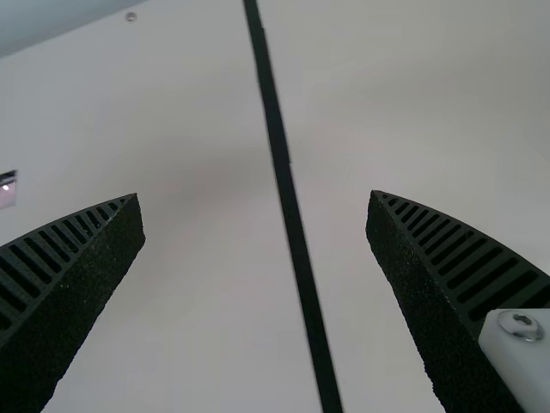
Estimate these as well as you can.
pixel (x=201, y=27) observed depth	17 inches
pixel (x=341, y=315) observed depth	12 inches
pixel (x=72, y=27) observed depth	21 inches
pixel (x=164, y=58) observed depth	17 inches
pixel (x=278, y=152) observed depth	14 inches
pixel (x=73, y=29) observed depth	20 inches
